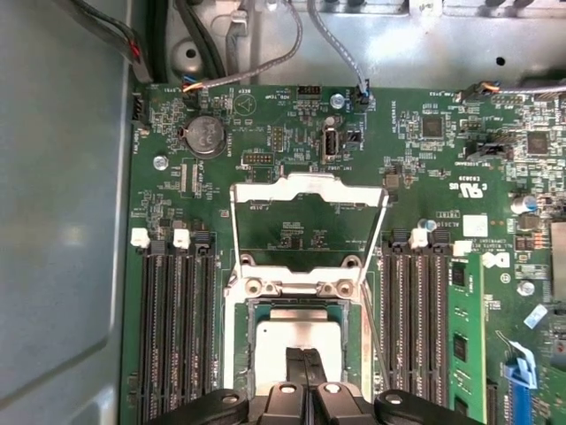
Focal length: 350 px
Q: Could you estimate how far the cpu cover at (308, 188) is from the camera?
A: 13.2 cm
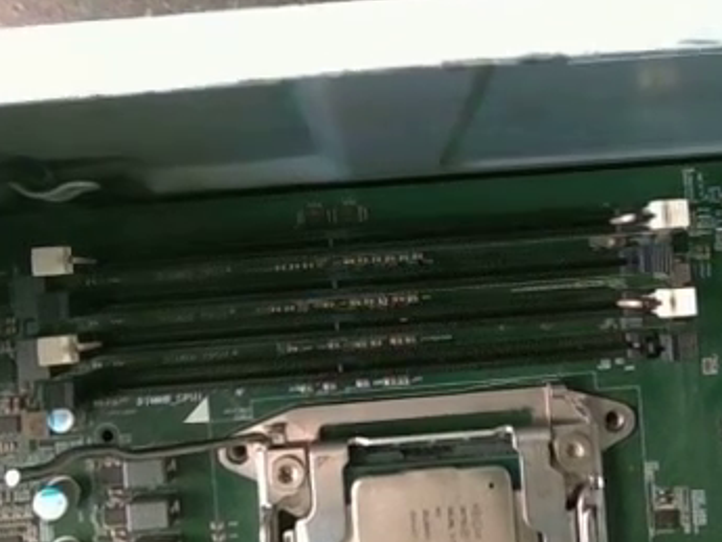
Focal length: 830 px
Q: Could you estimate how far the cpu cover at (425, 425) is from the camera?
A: 20.4 cm
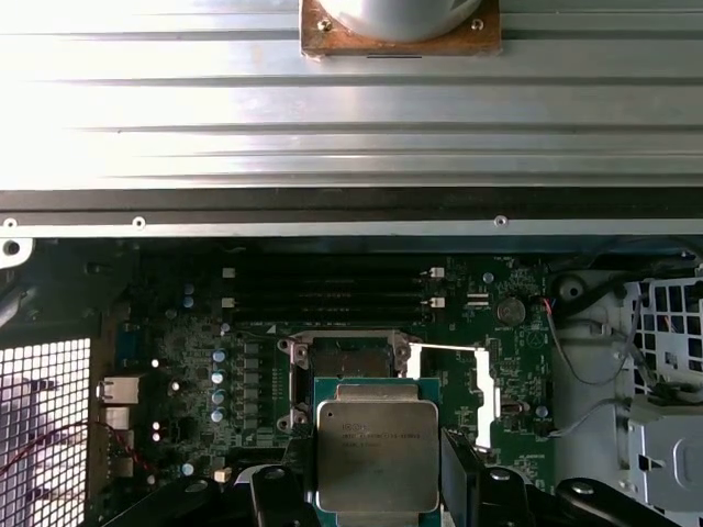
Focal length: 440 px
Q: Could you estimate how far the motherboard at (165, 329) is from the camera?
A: 30.9 cm
